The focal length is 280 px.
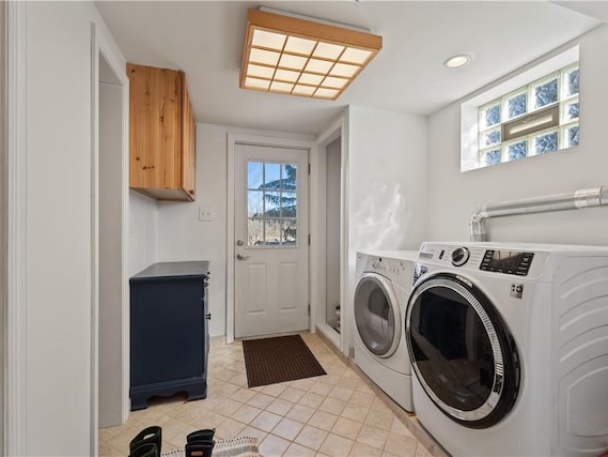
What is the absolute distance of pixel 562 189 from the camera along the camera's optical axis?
1533mm

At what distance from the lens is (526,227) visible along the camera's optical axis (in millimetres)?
1708

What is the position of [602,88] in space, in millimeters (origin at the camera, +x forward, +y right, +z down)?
(1360, 1478, -693)

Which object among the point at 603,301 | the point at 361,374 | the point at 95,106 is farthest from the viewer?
the point at 361,374

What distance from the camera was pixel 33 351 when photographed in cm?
82

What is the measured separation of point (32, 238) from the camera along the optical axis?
2.70ft

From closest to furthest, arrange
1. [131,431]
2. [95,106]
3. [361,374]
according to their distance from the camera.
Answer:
[95,106] → [131,431] → [361,374]

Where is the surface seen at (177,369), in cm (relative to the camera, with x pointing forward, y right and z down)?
(182, -79, 89)

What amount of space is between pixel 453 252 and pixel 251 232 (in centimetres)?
206

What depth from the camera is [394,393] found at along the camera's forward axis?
171cm

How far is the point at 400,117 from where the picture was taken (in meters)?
2.44

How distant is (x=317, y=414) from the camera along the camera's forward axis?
5.57 ft

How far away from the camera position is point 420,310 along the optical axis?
139 centimetres

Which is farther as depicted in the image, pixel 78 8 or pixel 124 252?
pixel 124 252

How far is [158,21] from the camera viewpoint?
1375 mm

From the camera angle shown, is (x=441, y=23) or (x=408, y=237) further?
(x=408, y=237)

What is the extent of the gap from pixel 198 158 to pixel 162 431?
7.05 feet

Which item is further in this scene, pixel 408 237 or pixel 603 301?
pixel 408 237

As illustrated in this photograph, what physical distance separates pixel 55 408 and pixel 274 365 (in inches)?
62.5

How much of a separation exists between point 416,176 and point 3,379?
2613 millimetres

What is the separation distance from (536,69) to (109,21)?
2324 millimetres

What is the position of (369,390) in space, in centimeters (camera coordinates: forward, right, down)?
(195, 46, 111)

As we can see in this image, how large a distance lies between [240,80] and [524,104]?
1.86m
